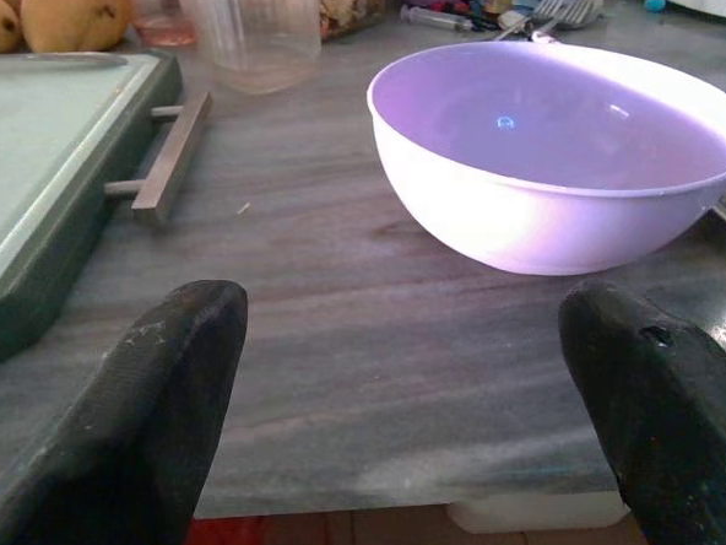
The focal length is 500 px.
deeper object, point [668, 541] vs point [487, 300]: point [487, 300]
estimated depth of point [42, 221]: 20.0 centimeters
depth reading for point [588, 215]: 14.3 centimeters
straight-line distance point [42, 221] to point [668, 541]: 22.2 centimeters
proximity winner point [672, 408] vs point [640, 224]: point [672, 408]
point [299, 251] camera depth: 21.7 centimeters
